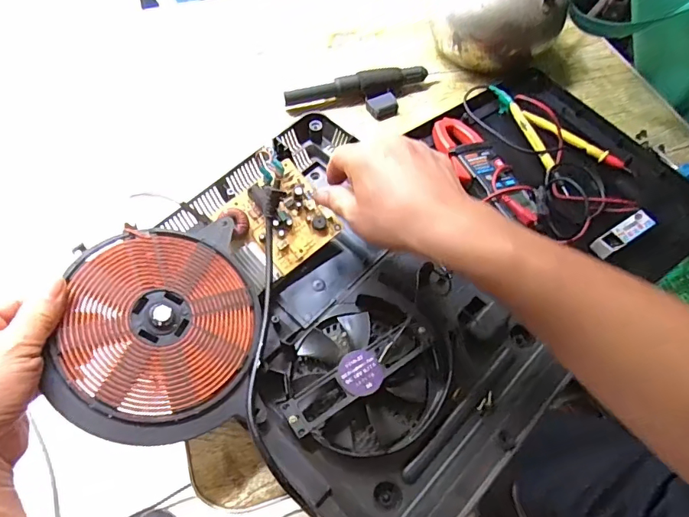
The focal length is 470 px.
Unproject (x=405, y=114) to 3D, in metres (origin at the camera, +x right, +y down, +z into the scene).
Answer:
(0.075, -0.179, 0.589)

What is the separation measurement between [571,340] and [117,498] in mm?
812

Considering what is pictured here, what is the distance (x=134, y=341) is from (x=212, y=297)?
0.07 metres

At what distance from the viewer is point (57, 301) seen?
31.5 cm

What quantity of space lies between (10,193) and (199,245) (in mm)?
924

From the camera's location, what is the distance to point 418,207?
0.32m

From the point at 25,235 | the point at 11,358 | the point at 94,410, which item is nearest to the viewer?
the point at 11,358

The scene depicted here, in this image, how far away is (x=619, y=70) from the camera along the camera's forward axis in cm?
67.6

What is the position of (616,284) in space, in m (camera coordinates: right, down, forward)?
(0.161, 0.016, 0.291)

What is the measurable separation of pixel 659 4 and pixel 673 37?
0.04 m

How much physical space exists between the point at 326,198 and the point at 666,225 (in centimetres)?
39.3

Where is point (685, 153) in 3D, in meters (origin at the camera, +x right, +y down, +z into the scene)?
(0.416, -0.129, 0.606)

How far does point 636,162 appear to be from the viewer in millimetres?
572

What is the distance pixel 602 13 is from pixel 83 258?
0.81m

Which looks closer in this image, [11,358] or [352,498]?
[11,358]

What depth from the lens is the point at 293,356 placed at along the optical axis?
41.4 cm

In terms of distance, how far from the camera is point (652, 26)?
0.59 m

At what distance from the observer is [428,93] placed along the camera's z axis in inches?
24.28

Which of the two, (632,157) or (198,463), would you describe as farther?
(632,157)

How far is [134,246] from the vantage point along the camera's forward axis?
366 mm

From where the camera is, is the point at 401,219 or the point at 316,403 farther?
the point at 316,403

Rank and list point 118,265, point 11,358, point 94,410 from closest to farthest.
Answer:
point 11,358
point 94,410
point 118,265

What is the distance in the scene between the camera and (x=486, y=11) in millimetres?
570
